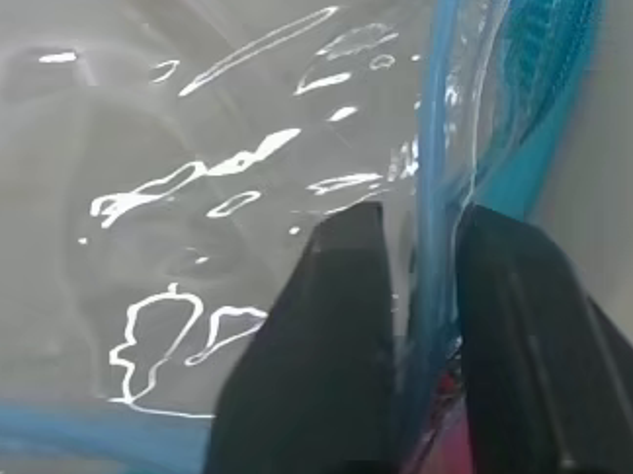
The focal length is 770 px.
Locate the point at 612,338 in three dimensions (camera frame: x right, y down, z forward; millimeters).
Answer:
(26, 9, 68)

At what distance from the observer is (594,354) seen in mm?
65

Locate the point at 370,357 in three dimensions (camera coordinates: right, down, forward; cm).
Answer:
(0.5, 1.0, 6.6)

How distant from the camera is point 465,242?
3.16 inches

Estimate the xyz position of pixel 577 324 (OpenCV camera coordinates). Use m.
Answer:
(0.023, 0.008, 0.068)

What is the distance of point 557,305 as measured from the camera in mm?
70

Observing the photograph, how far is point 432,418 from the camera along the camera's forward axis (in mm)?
86

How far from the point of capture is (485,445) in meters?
0.072

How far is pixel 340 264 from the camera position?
0.076 m

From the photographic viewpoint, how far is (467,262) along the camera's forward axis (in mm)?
79

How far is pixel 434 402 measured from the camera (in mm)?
84

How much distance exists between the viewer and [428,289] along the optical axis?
8.3 cm
